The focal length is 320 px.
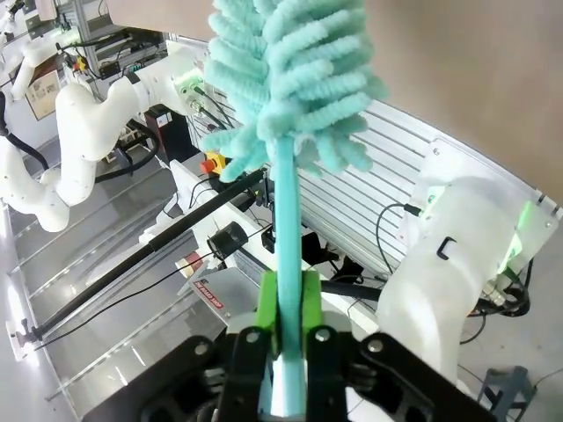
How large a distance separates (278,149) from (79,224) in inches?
169.86

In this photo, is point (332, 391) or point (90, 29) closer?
point (332, 391)

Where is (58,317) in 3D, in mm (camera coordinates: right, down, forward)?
(-389, 176, 438)

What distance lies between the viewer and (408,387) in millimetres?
76

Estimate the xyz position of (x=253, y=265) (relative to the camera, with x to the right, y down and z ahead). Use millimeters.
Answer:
(-89, 158, 1018)

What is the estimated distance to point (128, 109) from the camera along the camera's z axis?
0.702 meters

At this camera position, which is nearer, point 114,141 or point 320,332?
point 320,332

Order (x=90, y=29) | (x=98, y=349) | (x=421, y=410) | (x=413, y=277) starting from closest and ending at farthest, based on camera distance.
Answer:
(x=421, y=410) < (x=413, y=277) < (x=90, y=29) < (x=98, y=349)

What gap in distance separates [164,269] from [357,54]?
3.468 m

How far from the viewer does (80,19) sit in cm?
145.0

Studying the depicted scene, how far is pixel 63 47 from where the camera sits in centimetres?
149.7

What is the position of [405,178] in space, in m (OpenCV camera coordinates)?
(0.219, -0.068, 0.531)

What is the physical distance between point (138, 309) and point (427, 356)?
311.7cm

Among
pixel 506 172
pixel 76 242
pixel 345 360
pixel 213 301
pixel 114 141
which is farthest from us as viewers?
pixel 76 242

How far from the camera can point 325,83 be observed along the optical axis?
0.402 feet

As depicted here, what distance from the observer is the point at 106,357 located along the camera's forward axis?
7.945 feet

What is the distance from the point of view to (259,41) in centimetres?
12.6

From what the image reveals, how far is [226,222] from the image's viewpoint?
1.004m

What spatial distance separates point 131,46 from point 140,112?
1.729 metres

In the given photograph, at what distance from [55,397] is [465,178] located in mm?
3287

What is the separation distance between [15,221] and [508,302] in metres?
5.240

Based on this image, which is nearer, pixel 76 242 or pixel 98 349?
pixel 98 349

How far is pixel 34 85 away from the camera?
2.033 meters
